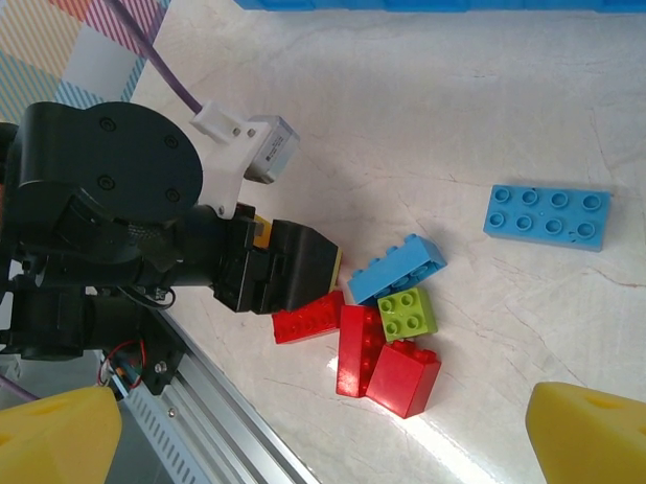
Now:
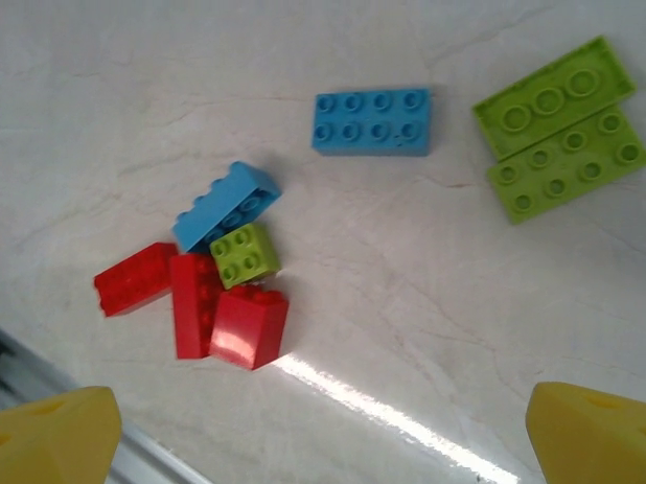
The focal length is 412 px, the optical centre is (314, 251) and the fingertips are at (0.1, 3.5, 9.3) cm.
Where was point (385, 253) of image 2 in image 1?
[544, 336]
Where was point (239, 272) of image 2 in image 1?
[401, 329]
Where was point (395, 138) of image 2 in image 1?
[570, 234]
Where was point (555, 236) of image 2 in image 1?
out of view
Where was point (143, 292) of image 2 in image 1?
[312, 328]
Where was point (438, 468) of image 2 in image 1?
out of view
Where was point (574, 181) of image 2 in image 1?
out of view
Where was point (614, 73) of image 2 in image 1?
out of view
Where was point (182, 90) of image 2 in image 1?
[366, 163]
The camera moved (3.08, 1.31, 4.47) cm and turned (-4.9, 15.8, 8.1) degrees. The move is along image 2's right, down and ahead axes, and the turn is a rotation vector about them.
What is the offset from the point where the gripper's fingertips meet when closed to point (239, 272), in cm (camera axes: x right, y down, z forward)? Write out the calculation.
Match in image 1: (401, 329)
Lens distortion: small
Corrected for the turn = (401, 329) rotated by (4.9, -15.8, -8.1) degrees = (293, 287)
Disparity in x = 293 - 239 = 54 px
Pixels from centre = 293 - 314 = -21 px
Depth = (focal length * move right - pixels from centre * move ahead) / disparity = (412 * 3.08 - (-21) * 4.47) / 54 = (1268.96 - (-93.87)) / 54 = 1362.83 / 54 = 25.2 cm
Right of the camera = (x - centre x) * depth / focal length = (239 - 314) * 25.2 / 412 = -4.6 cm
Down from the camera = (y - centre y) * depth / focal length = (272 - 251) * 25.2 / 412 = 1.3 cm
From the fingertips = (right, down, depth) - fingertips = (-4.6, 1.3, 25.2) - (0.1, 3.5, 9.3) = (-4.7, -2.2, 15.9) cm
If I closed now, would that point be between the fingertips? no
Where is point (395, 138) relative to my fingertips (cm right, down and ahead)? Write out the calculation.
Match in image 1: (570, 234)
Lens distortion: small
Corrected for the turn = (570, 234) rotated by (4.9, -15.8, -8.1) degrees = (428, 178)
Disparity in y = 178 - 138 = 40 px
Pixels from centre = 178 - 251 = -73 px
Depth = (focal length * move down - pixels from centre * move ahead) / disparity = (412 * 1.31 - (-73) * 4.47) / 40 = (539.72 - (-326.31)) / 40 = 866.03 / 40 = 21.7 cm
Right of the camera = (x - centre x) * depth / focal length = (395 - 314) * 21.7 / 412 = 4.3 cm
Down from the camera = (y - centre y) * depth / focal length = (138 - 251) * 21.7 / 412 = -6.0 cm
From the fingertips = (right, down, depth) - fingertips = (4.3, -6.0, 21.7) - (0.1, 3.5, 9.3) = (4.2, -9.5, 12.4) cm
If I closed now, would that point be between the fingertips? no
